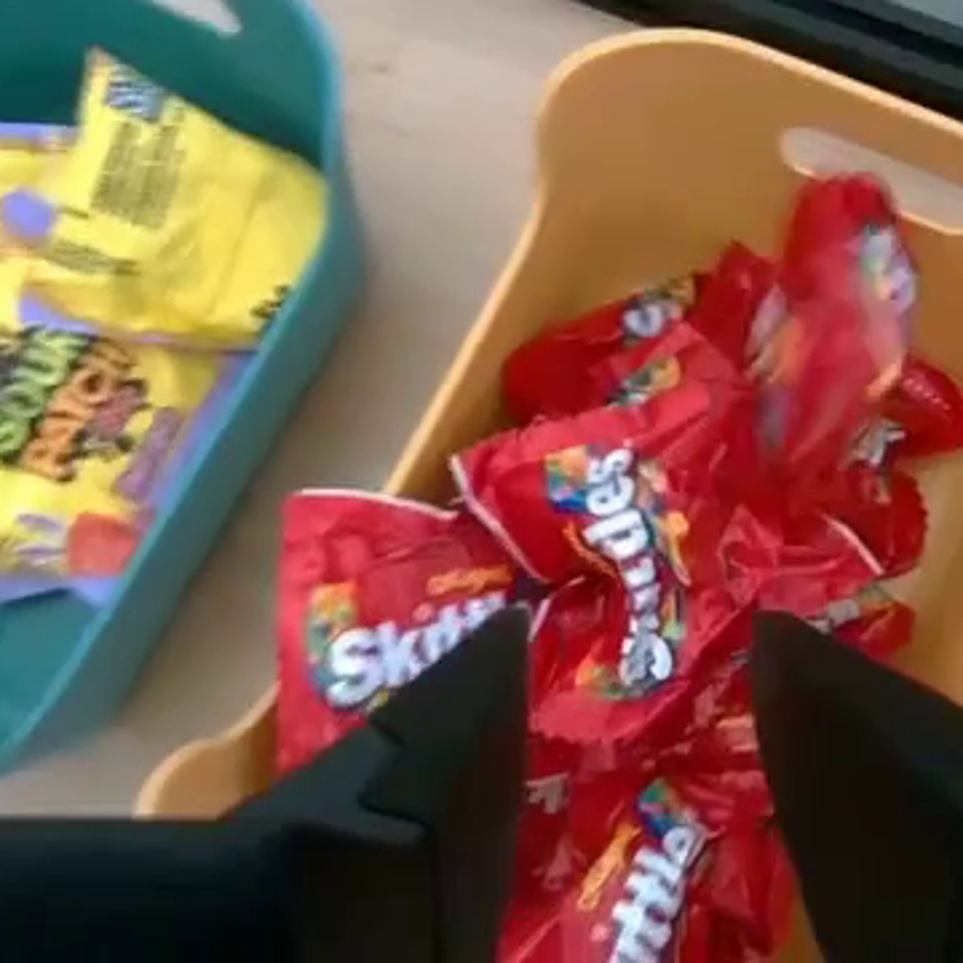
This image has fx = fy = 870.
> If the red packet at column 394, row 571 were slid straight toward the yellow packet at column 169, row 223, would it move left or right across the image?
left
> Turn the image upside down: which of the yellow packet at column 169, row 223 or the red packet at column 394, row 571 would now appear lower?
the yellow packet
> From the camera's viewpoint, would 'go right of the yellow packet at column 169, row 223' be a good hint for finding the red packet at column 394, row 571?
yes
